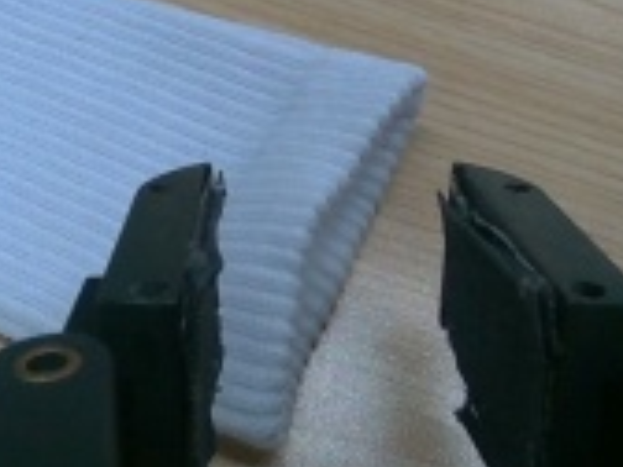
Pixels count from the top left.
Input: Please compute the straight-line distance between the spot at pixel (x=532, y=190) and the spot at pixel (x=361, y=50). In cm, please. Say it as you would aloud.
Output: seven centimetres
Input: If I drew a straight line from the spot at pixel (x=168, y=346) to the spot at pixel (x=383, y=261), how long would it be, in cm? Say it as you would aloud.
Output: seven centimetres
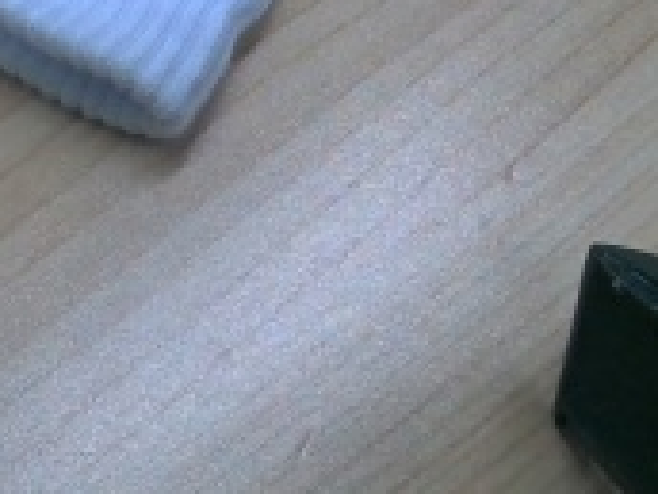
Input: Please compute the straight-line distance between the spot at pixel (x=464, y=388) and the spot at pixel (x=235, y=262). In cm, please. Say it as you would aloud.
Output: three centimetres
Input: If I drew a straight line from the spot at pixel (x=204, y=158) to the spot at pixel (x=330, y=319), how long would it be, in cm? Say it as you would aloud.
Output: three centimetres
